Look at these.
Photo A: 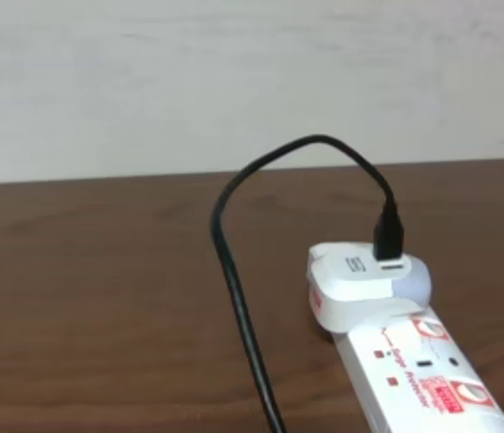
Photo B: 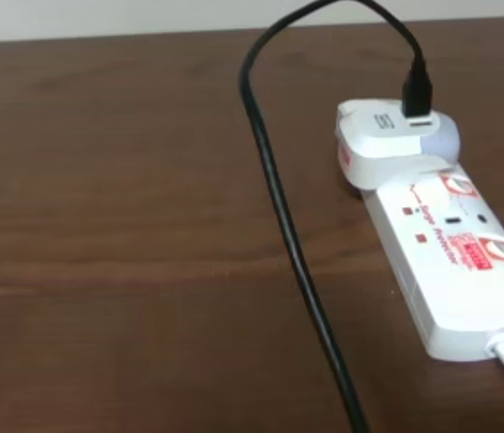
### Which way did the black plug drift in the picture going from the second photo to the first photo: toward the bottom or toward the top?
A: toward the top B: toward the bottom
B

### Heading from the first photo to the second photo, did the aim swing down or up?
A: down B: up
A

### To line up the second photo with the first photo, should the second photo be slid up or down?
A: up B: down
B

